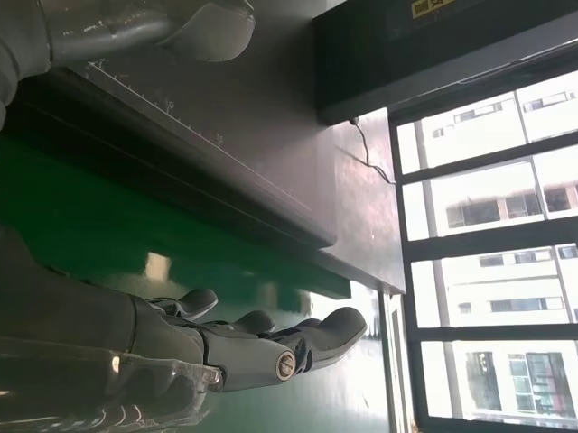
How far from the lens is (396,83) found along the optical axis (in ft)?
1.297

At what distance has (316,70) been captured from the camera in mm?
444

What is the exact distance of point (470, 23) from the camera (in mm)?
360

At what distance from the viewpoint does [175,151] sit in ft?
0.848

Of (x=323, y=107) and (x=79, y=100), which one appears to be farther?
(x=323, y=107)

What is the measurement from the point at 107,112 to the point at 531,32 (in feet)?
1.130

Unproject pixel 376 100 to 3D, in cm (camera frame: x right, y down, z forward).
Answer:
(9.1, -12.2, 41.9)

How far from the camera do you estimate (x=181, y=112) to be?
0.846ft

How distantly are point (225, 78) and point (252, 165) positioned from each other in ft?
0.235

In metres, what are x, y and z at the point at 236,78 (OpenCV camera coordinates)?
(-0.044, -0.113, 0.315)

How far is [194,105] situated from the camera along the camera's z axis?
0.882 feet

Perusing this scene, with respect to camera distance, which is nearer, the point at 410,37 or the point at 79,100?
the point at 79,100

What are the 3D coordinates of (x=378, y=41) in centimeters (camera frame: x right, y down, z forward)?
(9.1, -17.9, 40.8)

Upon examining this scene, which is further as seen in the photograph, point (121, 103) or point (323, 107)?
point (323, 107)

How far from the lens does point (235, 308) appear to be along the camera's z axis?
409mm

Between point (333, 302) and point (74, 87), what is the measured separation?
0.481 m

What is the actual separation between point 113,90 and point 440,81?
1.024 ft

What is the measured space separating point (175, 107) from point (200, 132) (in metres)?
0.026

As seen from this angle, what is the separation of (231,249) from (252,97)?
0.529 feet

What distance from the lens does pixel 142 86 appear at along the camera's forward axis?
0.759 ft

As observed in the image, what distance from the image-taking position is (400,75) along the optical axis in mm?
390
